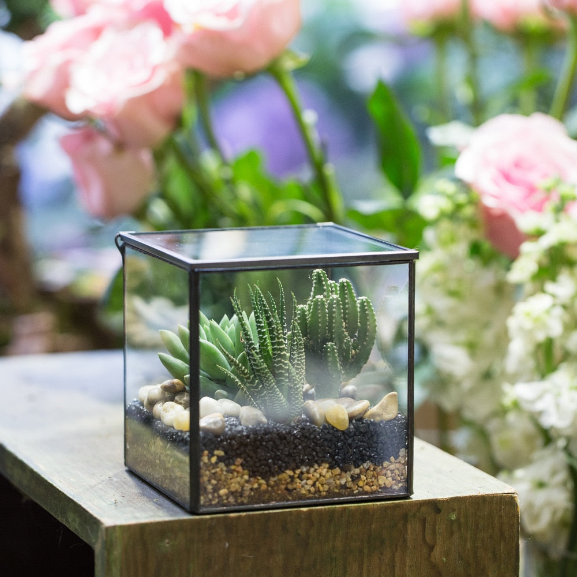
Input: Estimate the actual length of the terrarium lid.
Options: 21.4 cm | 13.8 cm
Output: 13.8 cm
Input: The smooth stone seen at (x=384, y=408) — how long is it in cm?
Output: 1.7 cm
